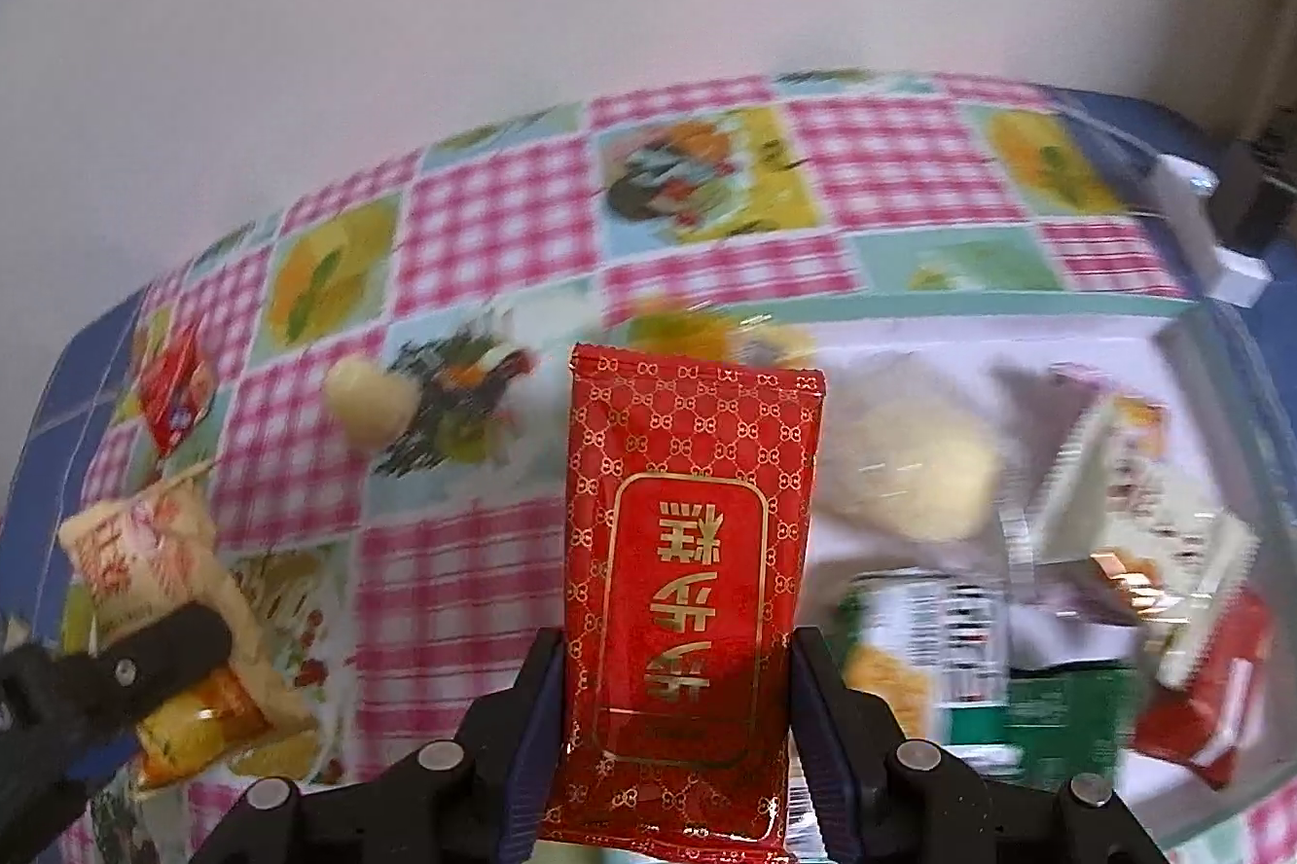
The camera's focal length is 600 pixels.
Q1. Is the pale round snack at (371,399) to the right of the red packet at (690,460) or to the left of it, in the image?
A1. left

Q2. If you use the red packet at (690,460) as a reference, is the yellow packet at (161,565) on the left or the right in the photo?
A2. left

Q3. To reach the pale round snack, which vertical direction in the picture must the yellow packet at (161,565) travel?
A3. up

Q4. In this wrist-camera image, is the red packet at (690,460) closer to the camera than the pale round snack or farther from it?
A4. closer

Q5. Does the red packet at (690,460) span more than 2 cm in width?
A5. Yes

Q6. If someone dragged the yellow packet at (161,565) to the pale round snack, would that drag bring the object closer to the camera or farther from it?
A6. farther

